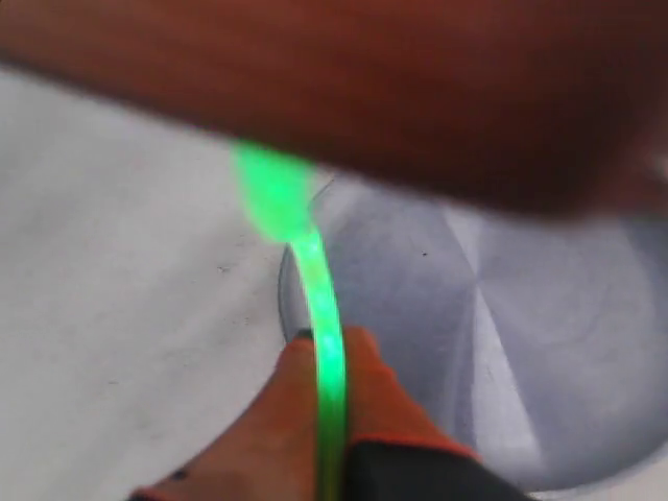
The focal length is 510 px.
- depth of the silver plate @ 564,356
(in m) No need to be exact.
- Approximately 0.31 m.
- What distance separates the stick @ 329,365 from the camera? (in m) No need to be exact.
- Somewhere near 0.09 m.
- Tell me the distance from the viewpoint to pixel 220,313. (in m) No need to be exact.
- 0.36 m, roughly.
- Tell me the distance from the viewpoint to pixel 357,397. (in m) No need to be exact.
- The camera is 0.09 m from pixel 357,397.
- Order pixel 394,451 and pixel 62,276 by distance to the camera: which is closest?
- Pixel 394,451, I think.
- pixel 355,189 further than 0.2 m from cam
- Yep
